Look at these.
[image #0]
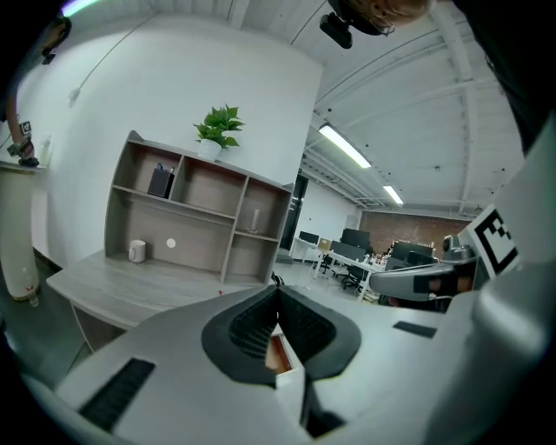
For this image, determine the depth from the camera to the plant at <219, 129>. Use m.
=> About 0.486 metres.
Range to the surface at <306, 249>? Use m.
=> About 4.036 metres.
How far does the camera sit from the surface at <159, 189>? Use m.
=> About 0.454 metres.
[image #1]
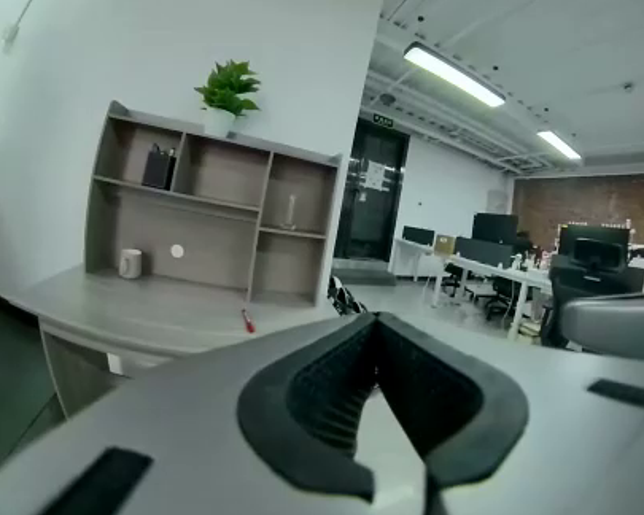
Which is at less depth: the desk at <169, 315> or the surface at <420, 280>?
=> The desk at <169, 315>.
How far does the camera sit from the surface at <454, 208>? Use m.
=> About 4.094 metres.
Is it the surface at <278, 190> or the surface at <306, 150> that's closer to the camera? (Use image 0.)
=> The surface at <278, 190>.
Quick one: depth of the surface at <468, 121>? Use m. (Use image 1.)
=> About 2.631 metres.
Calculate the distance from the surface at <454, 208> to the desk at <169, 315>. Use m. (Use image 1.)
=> About 4.638 metres.
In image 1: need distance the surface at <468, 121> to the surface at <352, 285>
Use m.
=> About 3.012 metres.
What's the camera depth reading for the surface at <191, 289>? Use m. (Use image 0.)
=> About 0.456 metres.
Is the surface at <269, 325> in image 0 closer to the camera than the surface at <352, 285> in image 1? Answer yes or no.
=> Yes.
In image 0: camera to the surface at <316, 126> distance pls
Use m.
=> About 1.722 metres.
